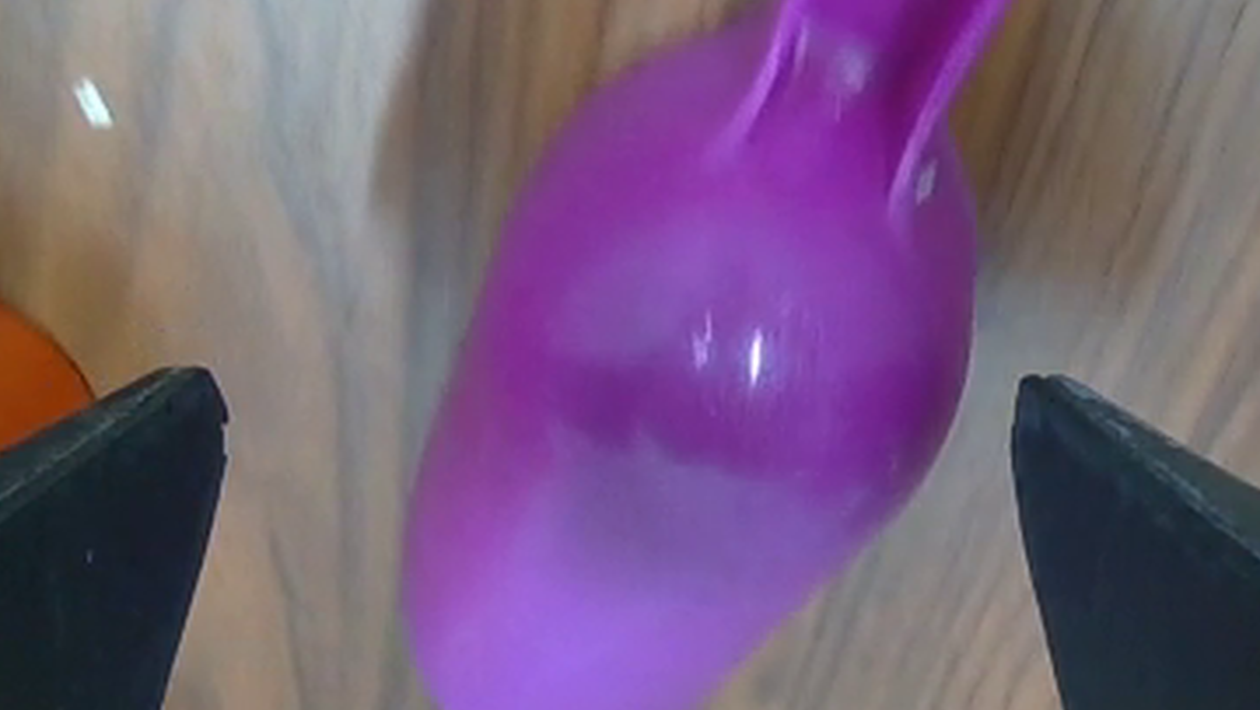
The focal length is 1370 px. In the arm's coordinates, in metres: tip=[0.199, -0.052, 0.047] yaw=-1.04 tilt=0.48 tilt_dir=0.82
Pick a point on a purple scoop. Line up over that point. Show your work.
Purple scoop: at (719, 341)
Where the gripper would land: (615, 400)
Error right in the image ~ 0.011 m
Error up in the image ~ 0.009 m
Image right, in the arm's axes = (cos(yaw), sin(yaw)) = (cos(-1.04), sin(-1.04)) = (0.506, -0.862)
Image up, in the arm's axes = (-sin(yaw), cos(yaw)) = (0.862, 0.506)
Move = error right * image right + error up * image up = 0.011 * (0.506, -0.862) + 0.009 * (0.862, 0.506) = (0.013, -0.005) m
Goal = tip + move = (0.199, -0.052) + (0.013, -0.005) = (0.212, -0.057) m
Length of the move = sqrt(0.013**2 + (-0.005)**2) = 0.014 m
Lined up to begin with (within 0.02 m)? 0.014 < 0.02, so yes
